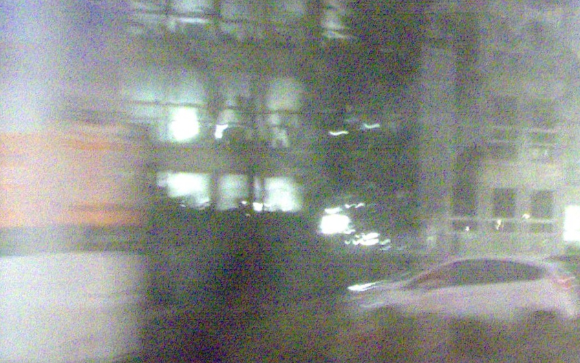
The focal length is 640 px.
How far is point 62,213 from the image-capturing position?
5790 millimetres

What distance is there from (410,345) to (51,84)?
4.84m

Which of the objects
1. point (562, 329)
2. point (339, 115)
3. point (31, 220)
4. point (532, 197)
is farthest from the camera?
point (532, 197)

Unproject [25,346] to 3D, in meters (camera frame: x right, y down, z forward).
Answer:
(-2.34, 1.40, 5.59)

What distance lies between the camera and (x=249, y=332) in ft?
25.5

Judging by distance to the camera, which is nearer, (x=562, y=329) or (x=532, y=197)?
(x=562, y=329)

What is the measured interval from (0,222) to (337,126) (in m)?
10.7

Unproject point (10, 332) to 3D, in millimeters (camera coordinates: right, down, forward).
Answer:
(-2479, 1292, 5609)

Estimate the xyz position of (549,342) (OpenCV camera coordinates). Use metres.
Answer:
(3.24, 1.93, 7.85)

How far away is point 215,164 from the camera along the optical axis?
2369 cm

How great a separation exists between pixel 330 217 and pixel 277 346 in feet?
27.5

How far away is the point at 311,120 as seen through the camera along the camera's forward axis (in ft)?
49.9

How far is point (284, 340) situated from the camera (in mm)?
7647

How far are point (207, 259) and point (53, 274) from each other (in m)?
6.99

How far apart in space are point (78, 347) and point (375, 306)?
5.51 m

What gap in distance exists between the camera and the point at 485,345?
7565 mm

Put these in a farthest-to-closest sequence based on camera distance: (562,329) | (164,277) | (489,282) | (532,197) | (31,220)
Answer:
(532,197) → (164,277) → (489,282) → (562,329) → (31,220)

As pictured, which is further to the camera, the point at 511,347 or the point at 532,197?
the point at 532,197

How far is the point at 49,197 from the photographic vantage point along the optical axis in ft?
19.0

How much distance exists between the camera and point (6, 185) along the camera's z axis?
577cm

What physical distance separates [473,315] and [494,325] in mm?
385

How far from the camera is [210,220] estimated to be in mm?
12908

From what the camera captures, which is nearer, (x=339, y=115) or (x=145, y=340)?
(x=145, y=340)
